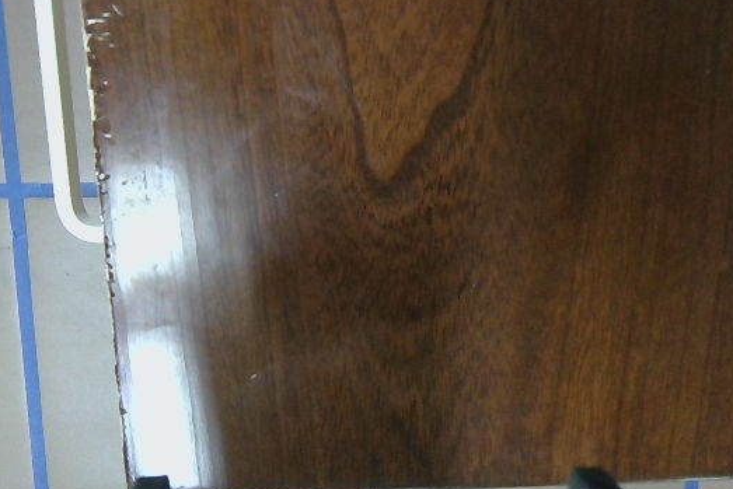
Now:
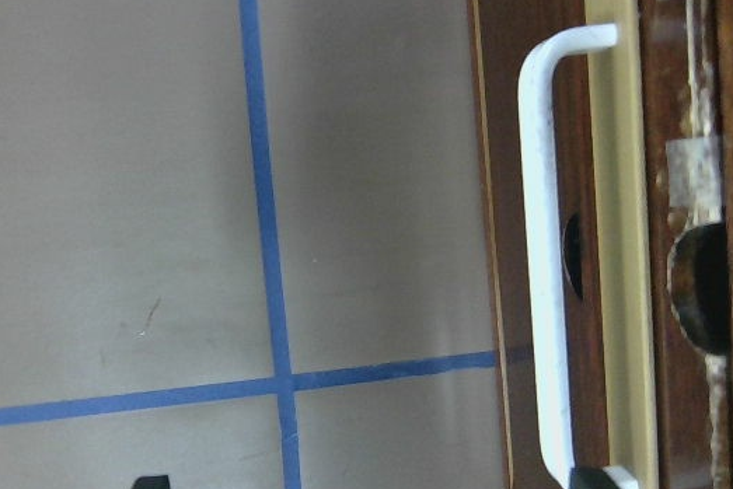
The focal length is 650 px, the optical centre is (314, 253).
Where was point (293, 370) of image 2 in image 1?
[22, 179]
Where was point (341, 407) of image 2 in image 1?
hidden
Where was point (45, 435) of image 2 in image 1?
out of view
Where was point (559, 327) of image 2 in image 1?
[60, 91]
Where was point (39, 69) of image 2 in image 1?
out of view
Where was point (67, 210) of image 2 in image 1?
out of view
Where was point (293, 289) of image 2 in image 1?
[21, 106]
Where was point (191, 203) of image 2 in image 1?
out of view
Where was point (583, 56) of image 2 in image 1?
out of view
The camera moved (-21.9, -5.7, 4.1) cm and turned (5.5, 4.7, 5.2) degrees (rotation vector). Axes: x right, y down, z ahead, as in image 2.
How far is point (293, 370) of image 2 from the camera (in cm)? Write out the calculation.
Same point in image 1: (22, 179)
Lens distortion: small
With the camera's turn undone = (22, 179) rotated by (-5.5, -4.7, -5.2) degrees = (-46, 270)
Disparity in x = -46 - 293 = -339 px
Pixels from centre = -46 - 314 = -360 px
Depth = (focal length · move right - pixels from centre · move ahead) / disparity = (650 · (-21.9) - (-360) · 4.1) / (-339) = (-14235 - (-1476)) / (-339) = -12759 / (-339) = 37.6 cm
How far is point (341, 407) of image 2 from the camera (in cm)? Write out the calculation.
Same point in image 1: hidden, so can't triangulate
Estimated depth ≈ 38.1 cm
